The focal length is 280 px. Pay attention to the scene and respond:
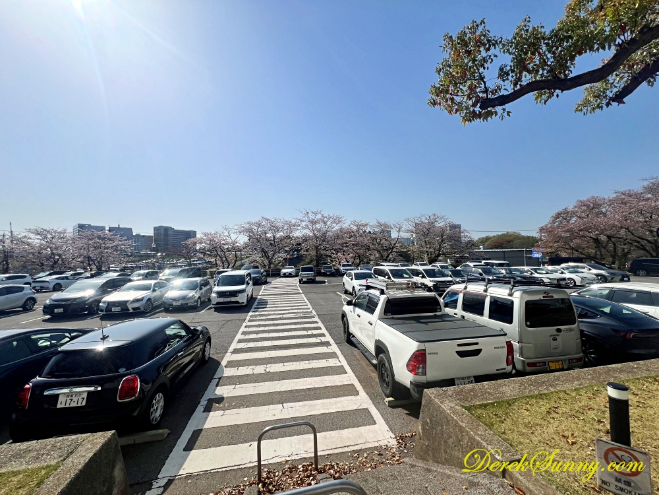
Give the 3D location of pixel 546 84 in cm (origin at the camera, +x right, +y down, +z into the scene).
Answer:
(464, -349, 606)

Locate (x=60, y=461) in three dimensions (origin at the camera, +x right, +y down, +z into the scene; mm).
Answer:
(-2459, 1953, 2590)

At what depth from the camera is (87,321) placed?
13.4 meters

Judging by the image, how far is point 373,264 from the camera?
48.8 metres

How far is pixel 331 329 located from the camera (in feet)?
35.8

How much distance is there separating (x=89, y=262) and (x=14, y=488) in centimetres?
5333

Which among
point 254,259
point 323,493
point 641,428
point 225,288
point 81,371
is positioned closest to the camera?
point 323,493

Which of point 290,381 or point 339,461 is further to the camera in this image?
point 290,381

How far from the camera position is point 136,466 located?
381 cm

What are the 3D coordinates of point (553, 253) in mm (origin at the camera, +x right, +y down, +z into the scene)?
(35166, 878, 44438)

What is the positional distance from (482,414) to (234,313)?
1318cm

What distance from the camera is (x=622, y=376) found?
4.25 m

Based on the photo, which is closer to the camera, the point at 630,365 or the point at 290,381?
the point at 630,365

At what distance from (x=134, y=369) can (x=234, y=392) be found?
2.17 meters

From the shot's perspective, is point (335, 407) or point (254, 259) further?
point (254, 259)

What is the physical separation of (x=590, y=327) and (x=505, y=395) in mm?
4493

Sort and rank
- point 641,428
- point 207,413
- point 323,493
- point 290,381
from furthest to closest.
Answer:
point 290,381 > point 207,413 > point 641,428 > point 323,493

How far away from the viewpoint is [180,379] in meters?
5.84

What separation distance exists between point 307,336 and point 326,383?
3847 mm

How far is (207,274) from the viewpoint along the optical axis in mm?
41594

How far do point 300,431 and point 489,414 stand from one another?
113 inches

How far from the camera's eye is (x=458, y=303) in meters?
7.38

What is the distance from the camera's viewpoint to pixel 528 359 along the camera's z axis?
5250 millimetres
